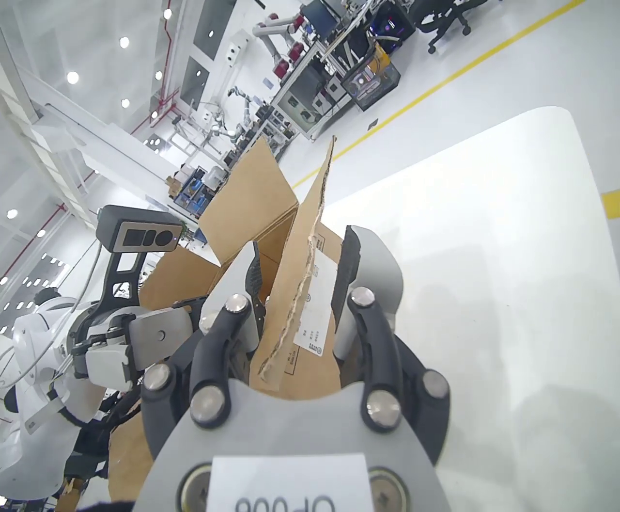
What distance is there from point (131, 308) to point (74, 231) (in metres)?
10.020

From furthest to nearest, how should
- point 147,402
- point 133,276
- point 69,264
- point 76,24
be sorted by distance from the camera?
point 69,264, point 76,24, point 133,276, point 147,402

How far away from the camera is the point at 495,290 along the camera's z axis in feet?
0.737

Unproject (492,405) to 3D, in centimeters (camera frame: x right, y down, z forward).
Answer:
(16.6, 12.9, 18.1)

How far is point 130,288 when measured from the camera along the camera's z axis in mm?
249

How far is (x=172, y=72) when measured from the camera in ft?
20.933

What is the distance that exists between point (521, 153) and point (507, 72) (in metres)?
1.591

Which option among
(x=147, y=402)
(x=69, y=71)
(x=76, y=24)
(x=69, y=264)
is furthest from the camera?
(x=69, y=264)

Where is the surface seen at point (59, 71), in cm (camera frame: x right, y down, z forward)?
(-530.0, -405.9, 463.8)

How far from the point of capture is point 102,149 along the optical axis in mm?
5942

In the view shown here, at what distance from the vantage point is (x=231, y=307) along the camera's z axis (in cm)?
8.4

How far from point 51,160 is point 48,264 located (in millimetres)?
3346

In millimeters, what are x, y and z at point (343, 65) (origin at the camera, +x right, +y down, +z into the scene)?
(568, -2302, 2741)

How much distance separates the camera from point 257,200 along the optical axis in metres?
0.364

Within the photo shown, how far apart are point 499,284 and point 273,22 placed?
4.296 metres

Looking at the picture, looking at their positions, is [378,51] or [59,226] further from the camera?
[59,226]

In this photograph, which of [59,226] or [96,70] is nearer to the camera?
[96,70]

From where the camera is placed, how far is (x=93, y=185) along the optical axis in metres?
7.077

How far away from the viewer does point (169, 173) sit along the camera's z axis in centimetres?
652.6

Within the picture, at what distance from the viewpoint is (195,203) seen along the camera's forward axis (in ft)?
21.176

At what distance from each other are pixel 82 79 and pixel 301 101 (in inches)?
233.89

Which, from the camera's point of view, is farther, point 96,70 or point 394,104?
point 96,70

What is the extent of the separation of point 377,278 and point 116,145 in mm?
8278
